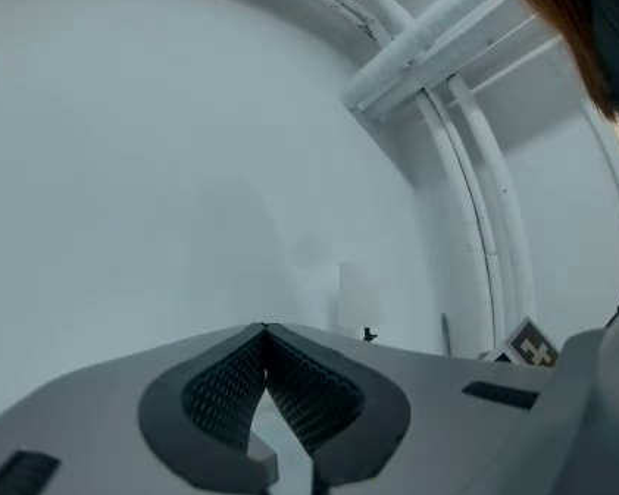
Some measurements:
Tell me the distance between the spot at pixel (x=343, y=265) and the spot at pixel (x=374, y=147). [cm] 79.7 cm
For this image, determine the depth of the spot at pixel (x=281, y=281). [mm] 616 mm
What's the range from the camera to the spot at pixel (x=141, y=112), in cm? 42.1 cm
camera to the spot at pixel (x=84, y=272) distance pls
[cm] 31.5 cm
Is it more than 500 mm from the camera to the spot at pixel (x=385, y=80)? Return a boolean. true
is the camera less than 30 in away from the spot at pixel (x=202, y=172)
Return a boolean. true
